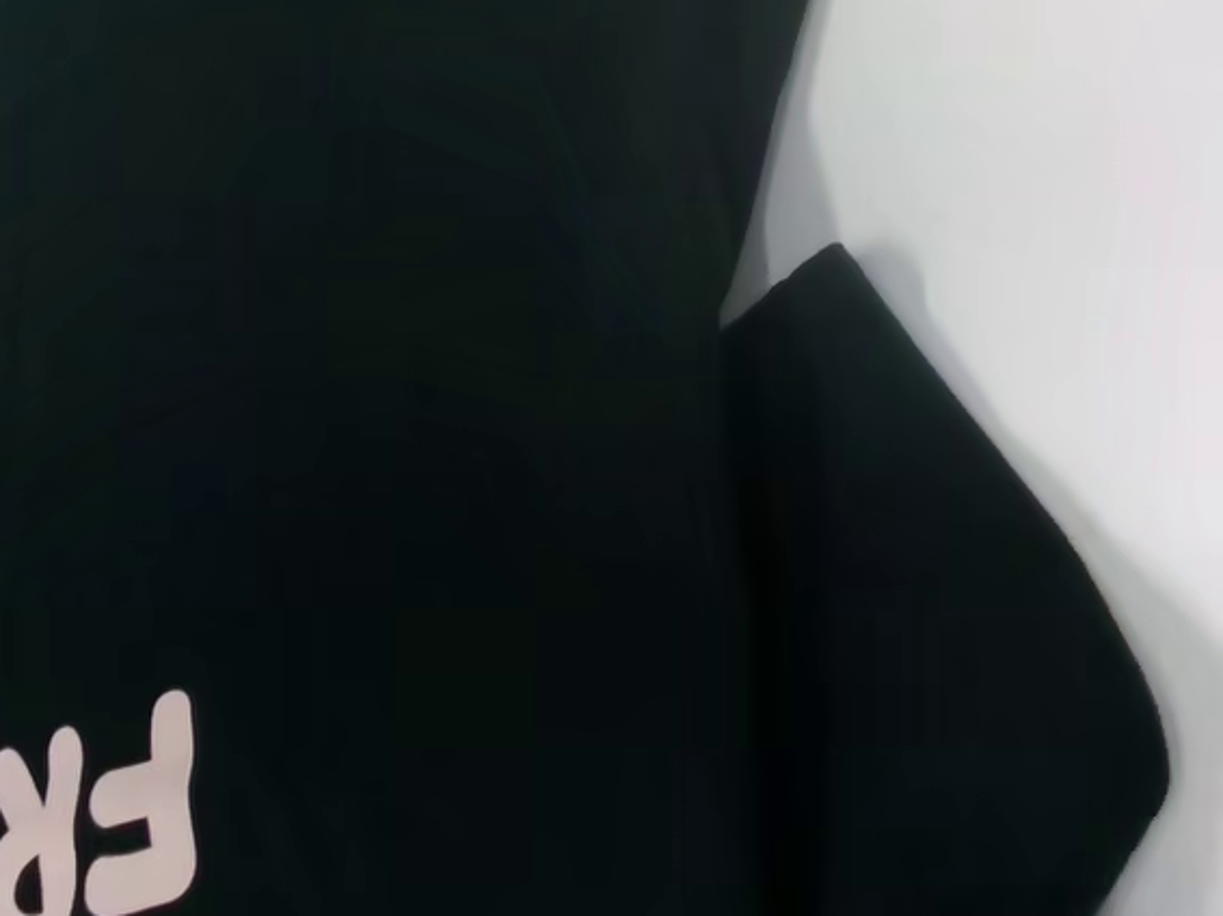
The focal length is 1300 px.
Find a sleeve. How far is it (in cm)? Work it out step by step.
Pixel: (921, 651)
Edges: (753, 616), (1098, 588)
Span in pixels = sqrt((1098 - 753)^2 + (616 - 588)^2) = 346 px
Real span ≈ 5.9 cm
Distance = focal length * real span / span in pixels = 1300 * 5.9 / 346 = 22.2 cm
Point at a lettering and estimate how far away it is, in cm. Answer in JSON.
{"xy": [57, 837], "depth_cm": 31.6}
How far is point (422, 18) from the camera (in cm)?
35.3
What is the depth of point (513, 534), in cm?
27.4
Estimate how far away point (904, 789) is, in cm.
21.7
